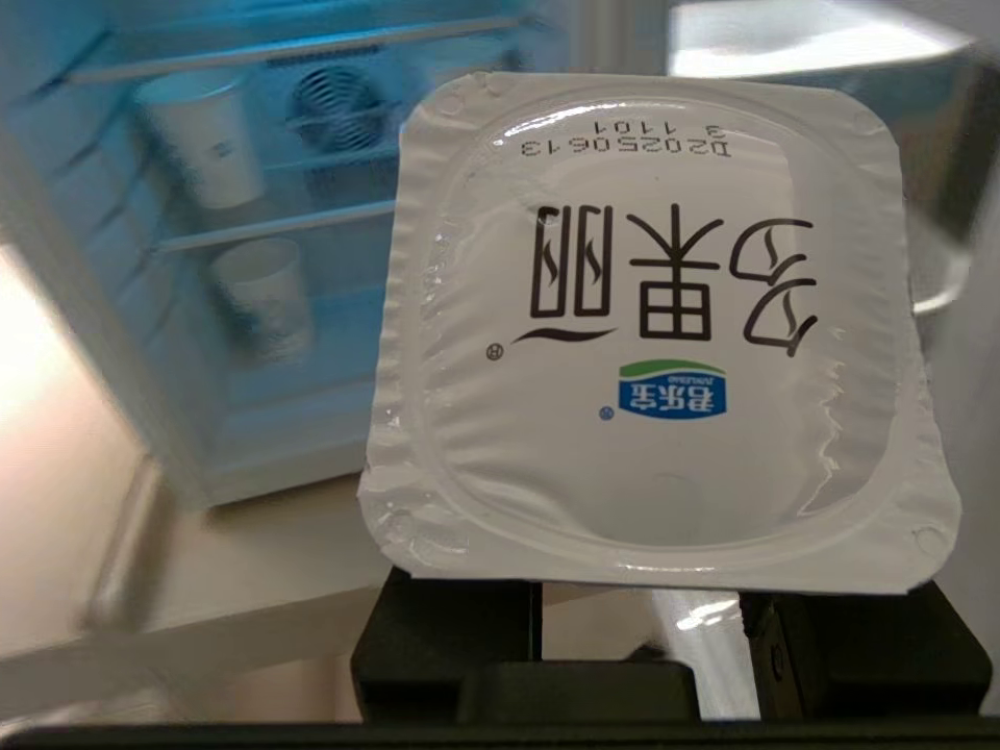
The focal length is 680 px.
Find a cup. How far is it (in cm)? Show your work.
Pixel: (191, 100)
Edge pixels: (187, 71), (211, 208)
Apparent size = √((211 − 187)² + (208 − 71)²) = 139 px
True size ≈ 10.0 cm
Depth = focal length × true size ÷ apparent size = 680 × 10.0 ÷ 139 = 48.9 cm
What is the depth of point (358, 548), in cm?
53.2
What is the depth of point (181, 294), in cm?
52.4
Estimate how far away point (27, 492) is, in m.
0.589
